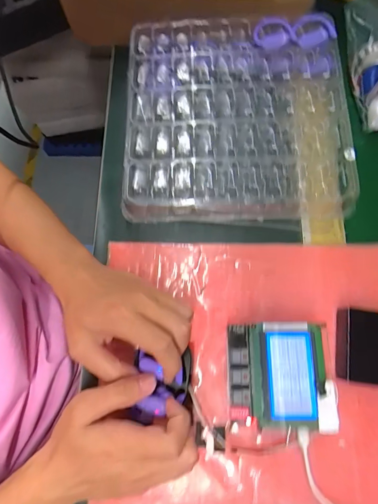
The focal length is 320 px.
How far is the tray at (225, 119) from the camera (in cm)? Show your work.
Edges: (125, 119), (349, 117)
True size: about 26.7 cm
Apparent size = sqrt((349 - 125)^2 + (119 - 117)^2) = 224 px
Depth = focal length * true size / apparent size = 320 * 26.7 / 224 = 38.1 cm
